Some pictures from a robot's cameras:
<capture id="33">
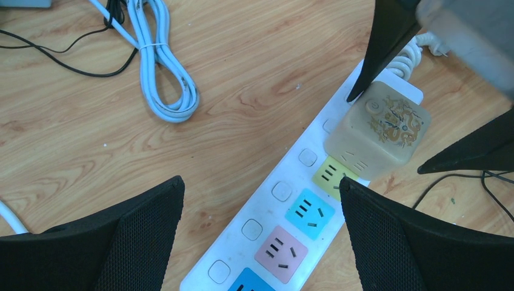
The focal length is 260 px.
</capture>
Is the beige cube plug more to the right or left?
right
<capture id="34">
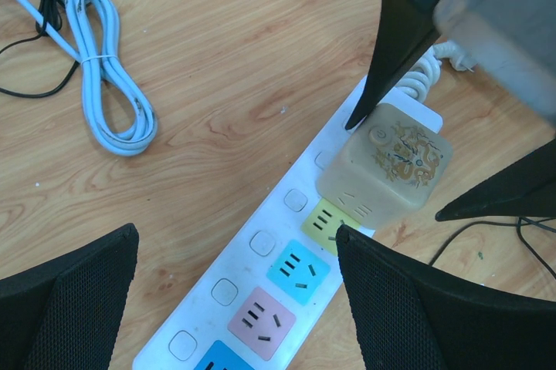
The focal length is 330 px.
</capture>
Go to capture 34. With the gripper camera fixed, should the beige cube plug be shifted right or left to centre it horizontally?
left
